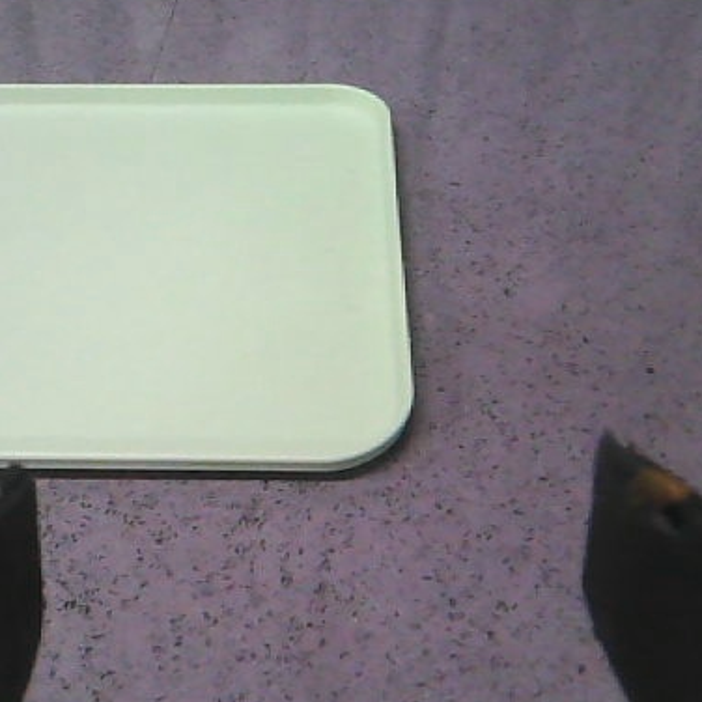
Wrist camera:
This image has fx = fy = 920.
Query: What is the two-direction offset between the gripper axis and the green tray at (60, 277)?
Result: 10.6 cm left, then 7.1 cm down.
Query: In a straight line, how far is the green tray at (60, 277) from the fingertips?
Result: About 30.9 cm.
